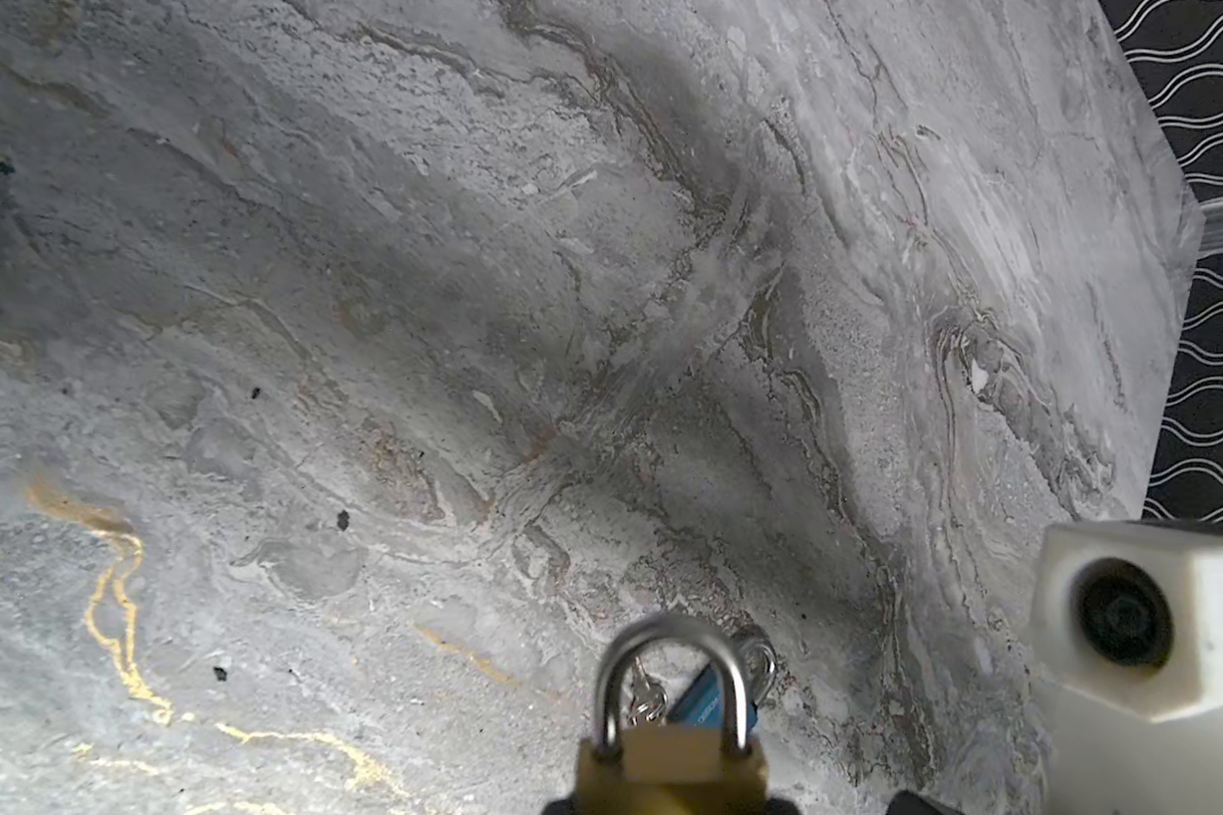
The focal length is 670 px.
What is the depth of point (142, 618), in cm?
19.4
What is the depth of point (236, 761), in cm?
20.9
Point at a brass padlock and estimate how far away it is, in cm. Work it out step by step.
Location: (674, 786)
Opposite edges: (577, 772), (767, 791)
Apparent size = √((767 − 577)² + (791 − 772)²) = 191 px
Actual size ≈ 2.5 cm
Distance = focal length × actual size ÷ apparent size = 670 × 2.5 ÷ 191 = 8.8 cm
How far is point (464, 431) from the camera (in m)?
0.245
